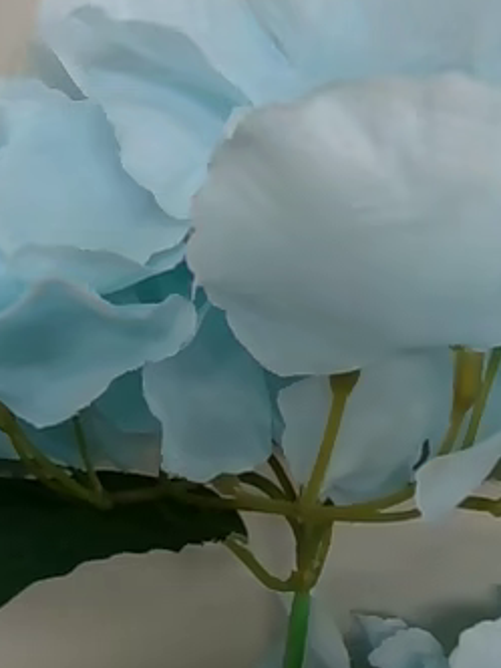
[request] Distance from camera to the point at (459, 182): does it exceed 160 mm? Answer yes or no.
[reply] No
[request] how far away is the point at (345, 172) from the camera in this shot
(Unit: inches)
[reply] Roughly 3.0 in
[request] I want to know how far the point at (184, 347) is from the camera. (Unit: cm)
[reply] Roughly 9.8 cm
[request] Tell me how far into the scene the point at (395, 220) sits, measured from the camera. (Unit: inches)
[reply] Roughly 3.0 in
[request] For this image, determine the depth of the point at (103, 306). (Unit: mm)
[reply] Roughly 98 mm
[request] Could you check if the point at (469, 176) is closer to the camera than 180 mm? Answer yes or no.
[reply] Yes
